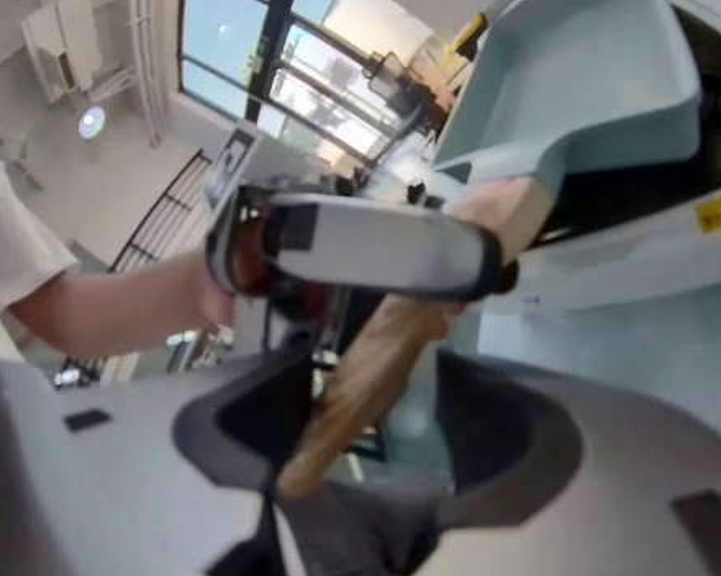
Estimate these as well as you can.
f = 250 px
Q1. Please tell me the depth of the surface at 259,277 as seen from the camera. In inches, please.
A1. ~5.2 inches.

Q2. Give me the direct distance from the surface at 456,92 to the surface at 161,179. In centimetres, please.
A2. ~611.8 centimetres.

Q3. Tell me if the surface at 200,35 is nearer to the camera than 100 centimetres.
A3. No.

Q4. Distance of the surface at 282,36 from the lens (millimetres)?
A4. ~2282 millimetres.

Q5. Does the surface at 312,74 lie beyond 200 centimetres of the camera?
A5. Yes.

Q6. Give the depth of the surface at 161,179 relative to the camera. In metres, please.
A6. ~4.346 metres.

